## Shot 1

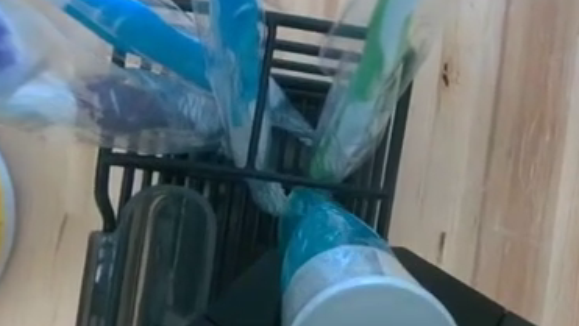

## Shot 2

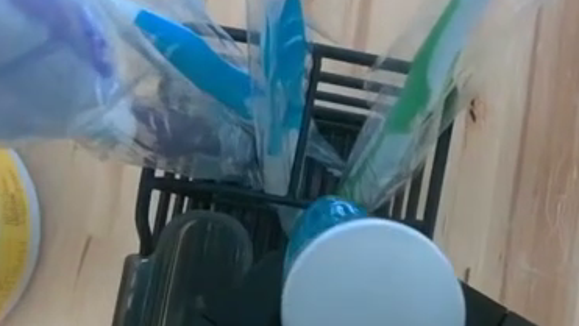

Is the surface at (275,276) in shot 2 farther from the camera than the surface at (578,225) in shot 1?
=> no
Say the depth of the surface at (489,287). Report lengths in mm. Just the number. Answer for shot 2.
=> 204
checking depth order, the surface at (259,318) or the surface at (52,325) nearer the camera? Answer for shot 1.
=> surface at (259,318)
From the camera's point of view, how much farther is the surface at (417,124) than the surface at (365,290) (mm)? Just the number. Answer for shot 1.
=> 157
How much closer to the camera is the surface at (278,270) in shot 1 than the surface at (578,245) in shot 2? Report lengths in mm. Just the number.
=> 111
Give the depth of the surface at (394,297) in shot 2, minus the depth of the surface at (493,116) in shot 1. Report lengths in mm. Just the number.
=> -157
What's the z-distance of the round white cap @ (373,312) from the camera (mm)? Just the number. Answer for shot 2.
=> 64
